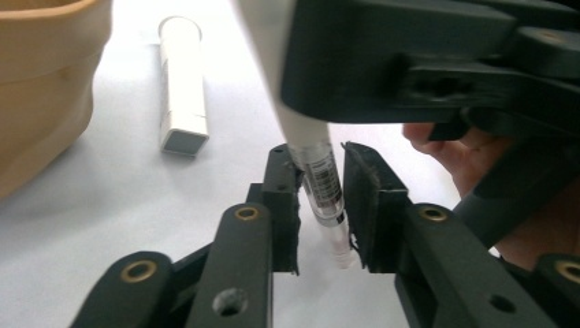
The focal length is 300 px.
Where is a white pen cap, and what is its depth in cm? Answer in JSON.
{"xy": [182, 85], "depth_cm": 15.7}
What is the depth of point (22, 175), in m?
0.096
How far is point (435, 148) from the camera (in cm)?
12.0
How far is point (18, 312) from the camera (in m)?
0.090
